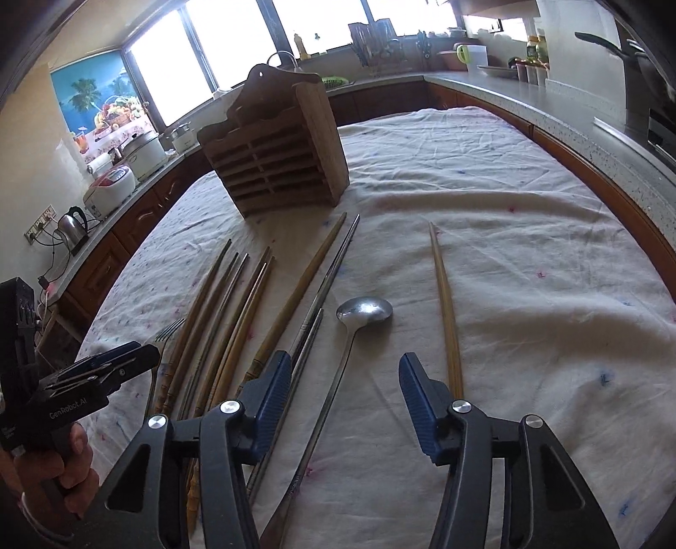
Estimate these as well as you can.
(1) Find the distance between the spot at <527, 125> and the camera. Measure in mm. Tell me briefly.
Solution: That's 299 mm.
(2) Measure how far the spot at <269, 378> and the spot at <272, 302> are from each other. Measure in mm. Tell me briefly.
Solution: 108 mm or so.
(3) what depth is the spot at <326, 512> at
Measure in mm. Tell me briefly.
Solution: Estimated at 92 mm.
